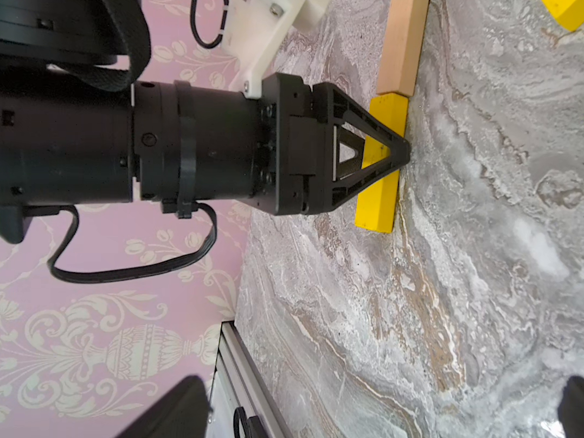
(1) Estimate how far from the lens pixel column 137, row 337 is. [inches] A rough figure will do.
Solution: roughly 25 inches
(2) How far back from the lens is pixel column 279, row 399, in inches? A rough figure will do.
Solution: roughly 16 inches
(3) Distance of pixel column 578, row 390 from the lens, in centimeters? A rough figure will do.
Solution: roughly 8 centimeters
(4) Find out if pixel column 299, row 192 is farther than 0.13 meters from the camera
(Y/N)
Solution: Y
